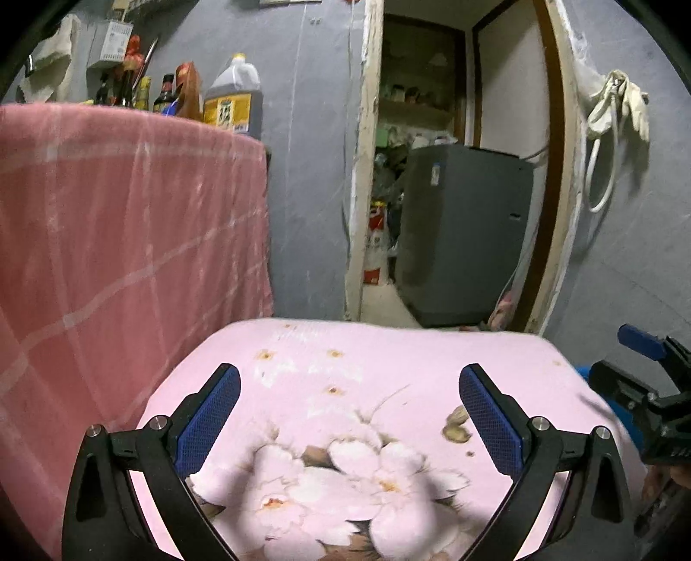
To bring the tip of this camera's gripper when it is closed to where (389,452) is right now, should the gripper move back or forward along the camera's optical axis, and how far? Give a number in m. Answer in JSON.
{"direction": "forward", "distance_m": 0.032}

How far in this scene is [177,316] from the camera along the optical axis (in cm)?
25.1

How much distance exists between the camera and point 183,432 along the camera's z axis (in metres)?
0.06

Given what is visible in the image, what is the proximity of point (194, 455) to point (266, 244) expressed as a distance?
1.788 ft

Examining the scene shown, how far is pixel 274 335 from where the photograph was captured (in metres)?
0.27

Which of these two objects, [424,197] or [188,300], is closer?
[188,300]

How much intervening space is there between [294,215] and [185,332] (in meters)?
0.43

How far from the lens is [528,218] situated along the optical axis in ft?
3.34

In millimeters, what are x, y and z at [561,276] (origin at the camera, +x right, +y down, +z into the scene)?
(763, -50, 714)

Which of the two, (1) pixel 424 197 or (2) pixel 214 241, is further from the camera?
(1) pixel 424 197

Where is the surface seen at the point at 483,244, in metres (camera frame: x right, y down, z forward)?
(0.604, -0.206, 1.053)

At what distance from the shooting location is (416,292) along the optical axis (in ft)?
4.17

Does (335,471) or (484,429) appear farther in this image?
(335,471)

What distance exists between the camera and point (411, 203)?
1299 millimetres

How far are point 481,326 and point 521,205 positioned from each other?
0.64 metres

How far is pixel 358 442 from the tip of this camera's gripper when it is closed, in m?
0.09

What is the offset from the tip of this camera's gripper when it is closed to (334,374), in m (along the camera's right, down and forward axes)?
(-0.011, 0.042, 0.103)

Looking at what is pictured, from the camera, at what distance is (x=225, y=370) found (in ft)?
0.33

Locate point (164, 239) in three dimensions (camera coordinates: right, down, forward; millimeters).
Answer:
(-179, -51, 212)

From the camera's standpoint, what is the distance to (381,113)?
1.57m

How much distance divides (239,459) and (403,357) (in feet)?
0.62

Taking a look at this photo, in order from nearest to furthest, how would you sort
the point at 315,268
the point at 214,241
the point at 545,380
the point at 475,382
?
the point at 475,382
the point at 545,380
the point at 214,241
the point at 315,268

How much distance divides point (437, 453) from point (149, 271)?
28.4 cm

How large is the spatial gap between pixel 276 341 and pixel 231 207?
0.758 feet

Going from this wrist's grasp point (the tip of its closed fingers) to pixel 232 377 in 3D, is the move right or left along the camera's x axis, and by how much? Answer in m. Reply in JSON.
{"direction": "left", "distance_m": 0.049}

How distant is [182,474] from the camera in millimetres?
52

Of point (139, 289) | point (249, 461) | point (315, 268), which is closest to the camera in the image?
point (249, 461)
